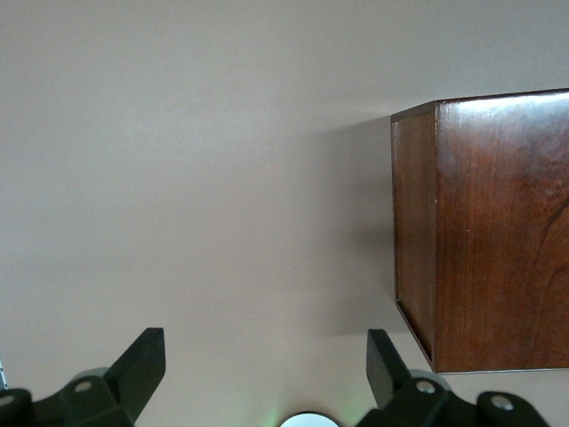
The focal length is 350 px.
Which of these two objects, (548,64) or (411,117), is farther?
(548,64)

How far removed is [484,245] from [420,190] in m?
0.104

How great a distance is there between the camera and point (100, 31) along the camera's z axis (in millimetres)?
587

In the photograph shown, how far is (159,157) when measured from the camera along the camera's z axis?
0.625m

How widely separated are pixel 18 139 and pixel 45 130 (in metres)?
0.057

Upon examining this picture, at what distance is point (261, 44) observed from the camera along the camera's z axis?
0.576 metres

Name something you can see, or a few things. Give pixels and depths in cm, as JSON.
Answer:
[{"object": "box", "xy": [485, 232], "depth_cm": 40.4}]

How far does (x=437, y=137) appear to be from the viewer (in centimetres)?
38.7

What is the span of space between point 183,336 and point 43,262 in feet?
1.035

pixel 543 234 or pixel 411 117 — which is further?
pixel 411 117

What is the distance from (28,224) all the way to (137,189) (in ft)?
0.773

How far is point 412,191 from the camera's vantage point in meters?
0.493

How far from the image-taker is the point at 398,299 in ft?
2.067

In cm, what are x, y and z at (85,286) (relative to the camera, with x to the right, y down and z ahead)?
(-40.4, 13.9, 68.5)

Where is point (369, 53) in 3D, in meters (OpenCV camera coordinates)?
(0.136, -0.271, 0.569)

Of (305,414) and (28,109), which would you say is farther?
(305,414)

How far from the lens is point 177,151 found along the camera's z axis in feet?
2.038

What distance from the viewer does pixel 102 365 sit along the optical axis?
720mm
